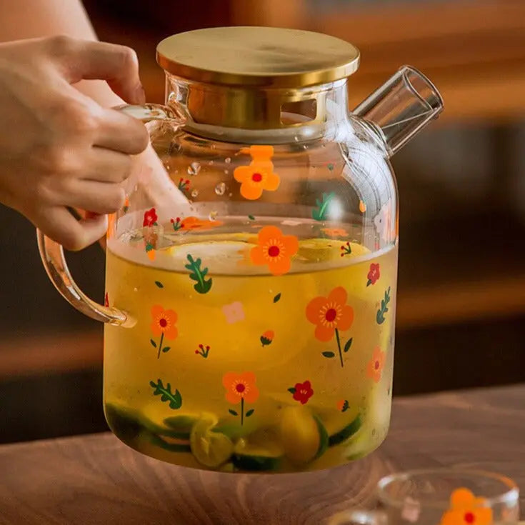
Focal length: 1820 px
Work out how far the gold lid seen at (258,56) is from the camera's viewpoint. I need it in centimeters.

85.5

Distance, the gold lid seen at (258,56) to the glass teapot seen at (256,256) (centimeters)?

9.4

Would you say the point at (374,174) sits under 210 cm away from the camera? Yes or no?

yes

